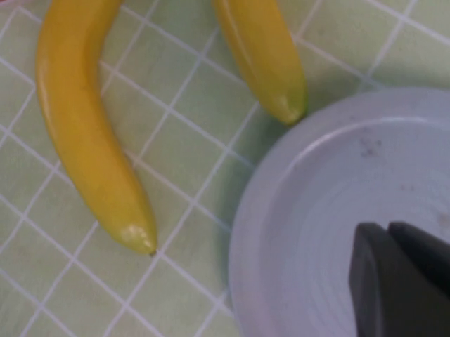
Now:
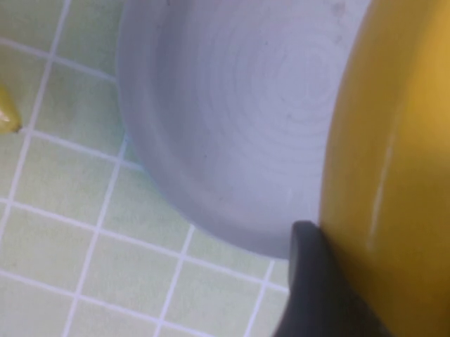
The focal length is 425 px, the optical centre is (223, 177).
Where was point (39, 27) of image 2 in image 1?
[192, 178]
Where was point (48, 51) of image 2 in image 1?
[192, 197]
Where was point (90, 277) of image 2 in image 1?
out of view
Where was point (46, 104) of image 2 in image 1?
[179, 237]
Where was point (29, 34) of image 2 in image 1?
[184, 182]
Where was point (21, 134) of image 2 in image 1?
[153, 254]
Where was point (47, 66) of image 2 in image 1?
[189, 209]
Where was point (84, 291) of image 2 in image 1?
out of view
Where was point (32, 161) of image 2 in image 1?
[154, 278]
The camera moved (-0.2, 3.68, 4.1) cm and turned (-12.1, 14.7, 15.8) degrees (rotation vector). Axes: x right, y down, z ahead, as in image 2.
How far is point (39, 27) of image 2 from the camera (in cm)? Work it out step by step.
Match in image 1: (192, 178)
Lens distortion: small
Without the rotation = (192, 178) rotated by (12.1, -14.7, -15.8) degrees = (66, 110)
Shift in y = 110 - 27 = 83 px
Pixels from centre = 110 - 177 = -67 px
Depth = (focal length × move down - pixels from centre × move ahead) / shift = (425 × 3.68 - (-67) × 4.1) / 83 = (1564 - (-274.7)) / 83 = 1838.7 / 83 = 22.2 cm
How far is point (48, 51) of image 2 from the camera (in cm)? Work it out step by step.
Match in image 1: (192, 197)
Lens distortion: small
Without the rotation = (192, 197) rotated by (12.1, -14.7, -15.8) degrees = (72, 130)
Shift in y = 130 - 51 = 79 px
Pixels from centre = 130 - 177 = -47 px
Depth = (focal length × move down - pixels from centre × move ahead) / shift = (425 × 3.68 - (-47) × 4.1) / 79 = (1564 - (-192.7)) / 79 = 1756.7 / 79 = 22.2 cm
